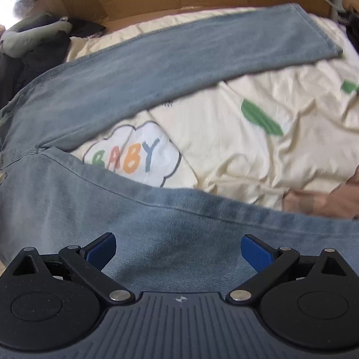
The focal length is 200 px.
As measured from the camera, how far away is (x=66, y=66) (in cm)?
43.0

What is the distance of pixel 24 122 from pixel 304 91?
0.639 meters

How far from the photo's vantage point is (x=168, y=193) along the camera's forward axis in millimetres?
254

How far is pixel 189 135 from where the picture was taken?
0.962ft

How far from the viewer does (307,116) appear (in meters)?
0.251

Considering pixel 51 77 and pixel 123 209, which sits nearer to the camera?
pixel 123 209

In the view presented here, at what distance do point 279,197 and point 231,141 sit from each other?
0.323 ft

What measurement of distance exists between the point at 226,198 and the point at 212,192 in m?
0.020

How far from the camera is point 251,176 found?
0.239m

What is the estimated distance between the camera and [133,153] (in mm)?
304

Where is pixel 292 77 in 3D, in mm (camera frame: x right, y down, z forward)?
(191, -175, 279)

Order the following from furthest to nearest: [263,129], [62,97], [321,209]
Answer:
[62,97] → [263,129] → [321,209]

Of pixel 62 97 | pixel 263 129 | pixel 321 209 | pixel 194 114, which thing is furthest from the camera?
pixel 62 97

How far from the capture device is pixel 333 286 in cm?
4.8

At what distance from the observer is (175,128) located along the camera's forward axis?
0.303 m

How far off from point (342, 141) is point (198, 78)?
25.2 cm

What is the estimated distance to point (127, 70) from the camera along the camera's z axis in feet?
1.215

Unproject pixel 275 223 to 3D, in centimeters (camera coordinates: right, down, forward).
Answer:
(11.4, 5.1, 22.1)

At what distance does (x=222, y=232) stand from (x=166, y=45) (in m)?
0.386

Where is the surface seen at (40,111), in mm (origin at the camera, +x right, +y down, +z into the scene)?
(-355, -176, 412)

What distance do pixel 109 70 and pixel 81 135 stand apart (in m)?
0.167

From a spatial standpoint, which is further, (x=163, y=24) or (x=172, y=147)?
(x=163, y=24)
